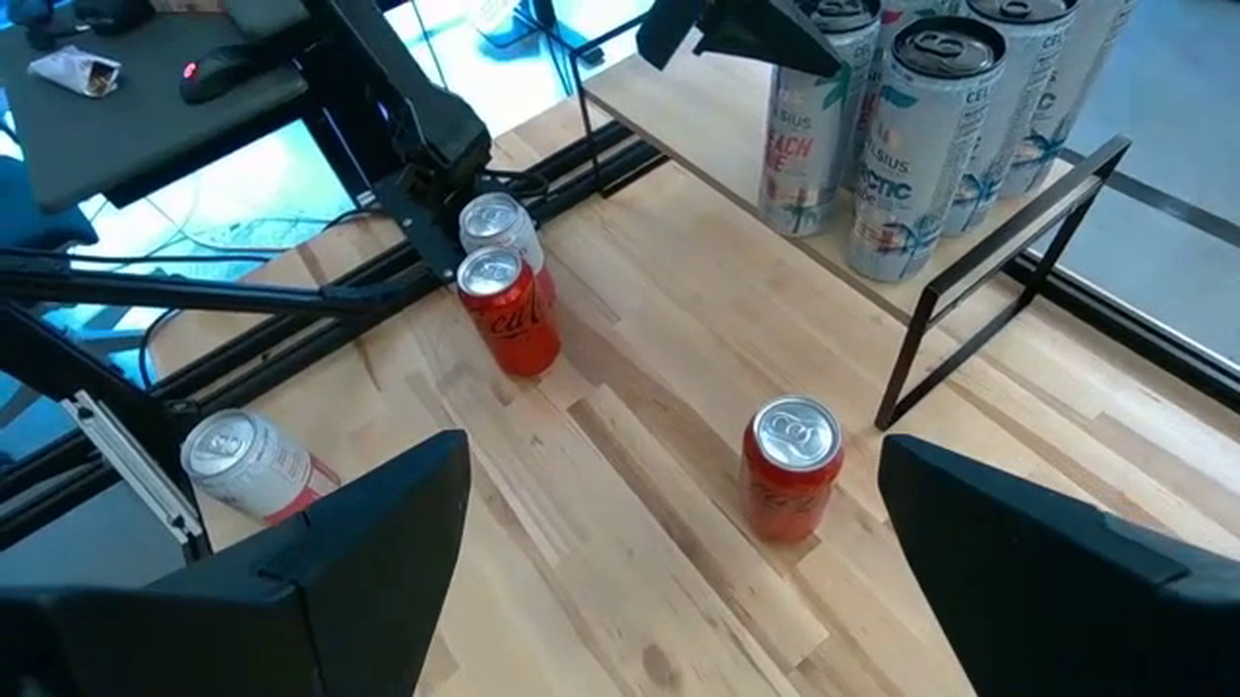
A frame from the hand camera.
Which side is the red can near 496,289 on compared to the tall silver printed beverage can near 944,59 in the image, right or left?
left

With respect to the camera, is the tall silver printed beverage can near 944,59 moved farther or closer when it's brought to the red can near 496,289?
farther

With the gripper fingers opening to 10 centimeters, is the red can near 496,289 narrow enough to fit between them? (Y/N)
Y

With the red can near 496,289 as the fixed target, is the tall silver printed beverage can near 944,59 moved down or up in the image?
down

